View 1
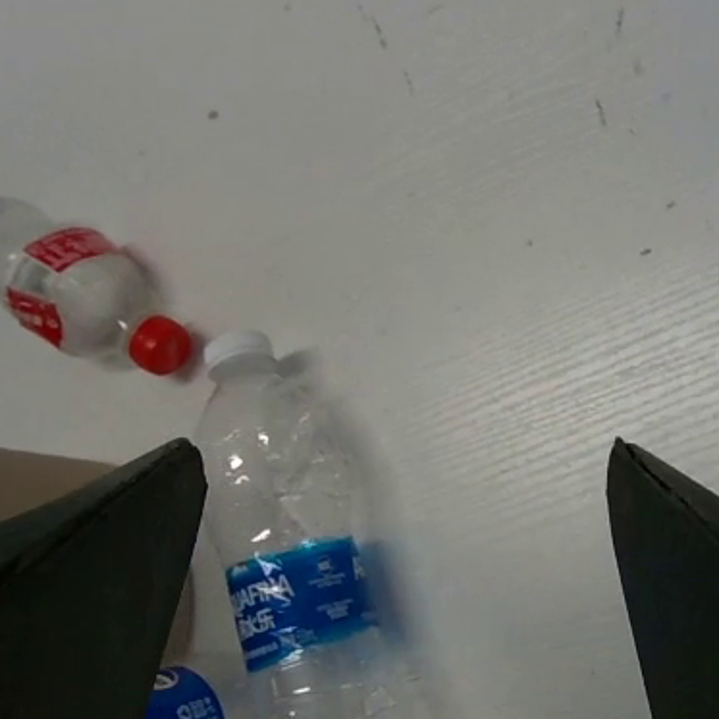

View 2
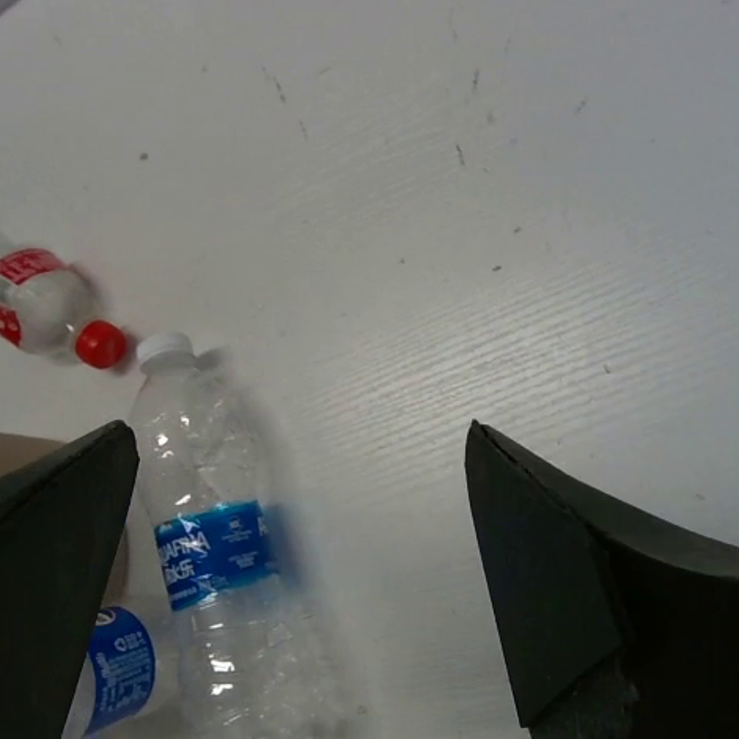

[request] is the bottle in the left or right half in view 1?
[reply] Left.
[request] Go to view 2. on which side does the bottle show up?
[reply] Left.
